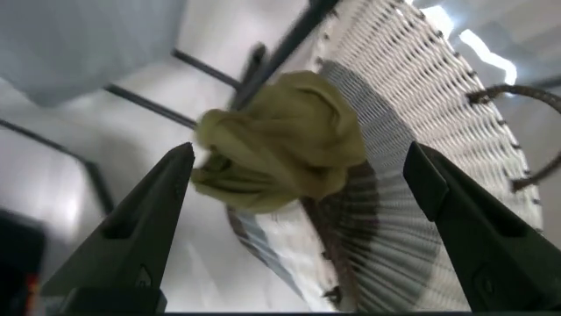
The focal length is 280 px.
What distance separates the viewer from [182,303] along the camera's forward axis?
0.62 meters

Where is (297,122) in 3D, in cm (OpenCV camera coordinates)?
(1.8, -3.1, 24.5)

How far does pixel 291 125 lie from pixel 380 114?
0.35 m

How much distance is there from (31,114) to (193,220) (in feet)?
1.27

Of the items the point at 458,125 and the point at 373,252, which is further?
the point at 373,252

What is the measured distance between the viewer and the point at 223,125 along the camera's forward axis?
216mm

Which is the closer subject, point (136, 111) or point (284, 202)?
point (284, 202)

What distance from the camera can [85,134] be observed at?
1.946 ft

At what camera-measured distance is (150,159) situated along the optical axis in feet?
2.06

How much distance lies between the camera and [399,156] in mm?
559

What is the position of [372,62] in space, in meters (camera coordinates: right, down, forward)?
(0.156, -0.156, 0.464)

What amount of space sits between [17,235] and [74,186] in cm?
12.5

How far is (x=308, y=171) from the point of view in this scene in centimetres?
23.3

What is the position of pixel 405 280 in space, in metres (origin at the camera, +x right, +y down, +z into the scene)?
(0.237, 0.225, 0.520)

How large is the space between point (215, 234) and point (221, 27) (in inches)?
20.23

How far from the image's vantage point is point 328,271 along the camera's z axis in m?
0.28

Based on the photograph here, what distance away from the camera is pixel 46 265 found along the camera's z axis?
546mm

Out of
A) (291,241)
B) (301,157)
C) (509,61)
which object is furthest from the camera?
(509,61)

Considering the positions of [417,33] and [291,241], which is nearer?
[291,241]

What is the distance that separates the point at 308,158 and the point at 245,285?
53.3 cm

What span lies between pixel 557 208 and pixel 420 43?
0.74m

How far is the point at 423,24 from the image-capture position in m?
0.38

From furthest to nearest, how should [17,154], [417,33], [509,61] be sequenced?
[509,61]
[17,154]
[417,33]
